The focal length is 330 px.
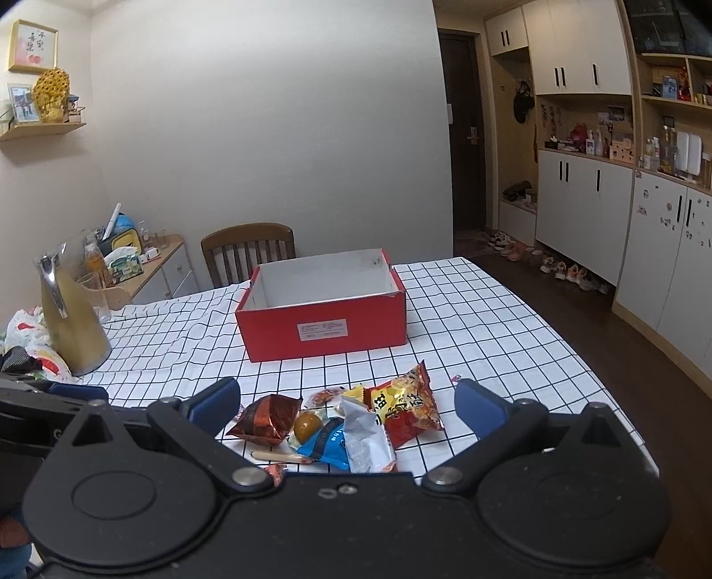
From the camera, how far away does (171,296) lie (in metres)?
1.170

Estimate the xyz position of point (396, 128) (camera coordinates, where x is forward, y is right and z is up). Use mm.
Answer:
(1298, 206, 764)

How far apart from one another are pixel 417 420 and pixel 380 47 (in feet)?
4.744

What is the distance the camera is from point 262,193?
4.425 ft

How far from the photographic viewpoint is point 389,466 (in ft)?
1.007

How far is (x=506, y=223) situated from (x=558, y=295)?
3.743 feet

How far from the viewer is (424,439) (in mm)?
389

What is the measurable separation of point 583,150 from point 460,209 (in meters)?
1.439

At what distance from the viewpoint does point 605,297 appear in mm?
1895

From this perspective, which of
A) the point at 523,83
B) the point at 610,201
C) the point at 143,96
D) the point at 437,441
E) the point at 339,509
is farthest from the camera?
the point at 523,83

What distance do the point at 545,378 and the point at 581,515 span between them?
487mm

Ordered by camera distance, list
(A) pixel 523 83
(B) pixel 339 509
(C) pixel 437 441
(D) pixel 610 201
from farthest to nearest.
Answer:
(A) pixel 523 83 → (D) pixel 610 201 → (C) pixel 437 441 → (B) pixel 339 509

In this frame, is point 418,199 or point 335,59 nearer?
point 335,59

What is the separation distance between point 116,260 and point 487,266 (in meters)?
2.562

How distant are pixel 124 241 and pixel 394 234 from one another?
46.99 inches

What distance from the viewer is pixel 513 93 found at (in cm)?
243.8

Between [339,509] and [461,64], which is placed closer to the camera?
[339,509]

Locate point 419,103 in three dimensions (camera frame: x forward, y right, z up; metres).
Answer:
(1.251, 0.313, 0.887)

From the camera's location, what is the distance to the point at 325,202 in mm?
1414

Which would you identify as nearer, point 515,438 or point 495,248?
point 515,438

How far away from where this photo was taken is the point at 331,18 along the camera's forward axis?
102.2cm

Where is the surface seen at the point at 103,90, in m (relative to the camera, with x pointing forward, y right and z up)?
(0.960, -1.132, 0.983)

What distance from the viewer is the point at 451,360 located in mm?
516
